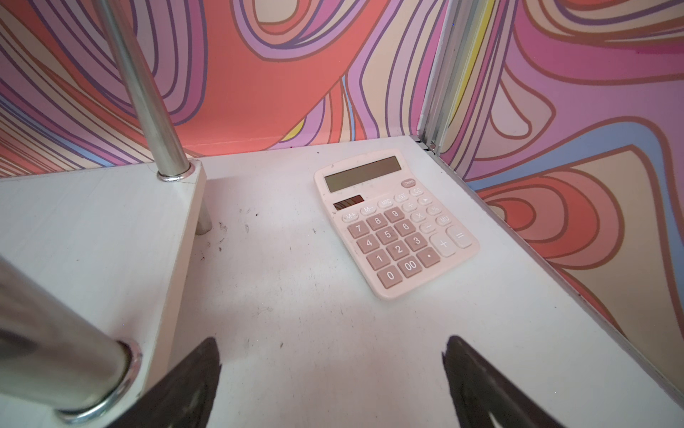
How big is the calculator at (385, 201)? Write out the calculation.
Real size ≈ 15.2 cm
Opposite edges: (358, 155), (433, 279)
Apparent size = sqrt((433 - 358)^2 + (279 - 155)^2) = 145 px
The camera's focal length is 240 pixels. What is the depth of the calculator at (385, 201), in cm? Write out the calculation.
Depth = focal length * real size / apparent size = 240 * 15.2 / 145 = 25.2 cm
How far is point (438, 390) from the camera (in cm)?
16.1
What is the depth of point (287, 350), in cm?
17.8
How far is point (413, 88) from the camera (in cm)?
41.4
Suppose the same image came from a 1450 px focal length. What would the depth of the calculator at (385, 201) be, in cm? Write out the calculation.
Depth = focal length * real size / apparent size = 1450 * 15.2 / 145 = 152.0 cm
